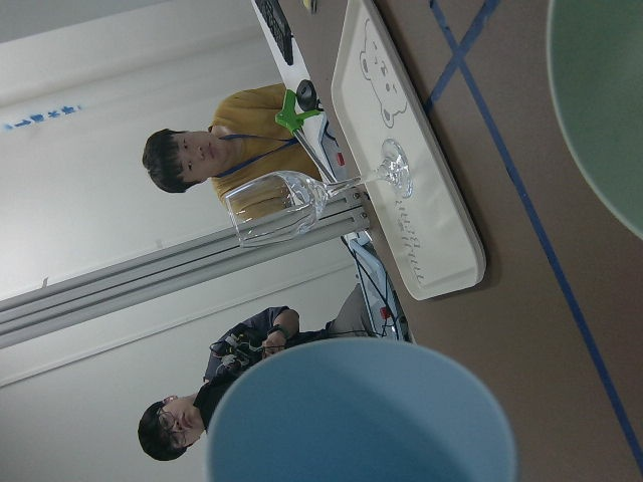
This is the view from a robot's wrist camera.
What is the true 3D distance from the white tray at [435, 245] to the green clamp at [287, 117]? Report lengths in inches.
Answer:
approx. 31.2 inches
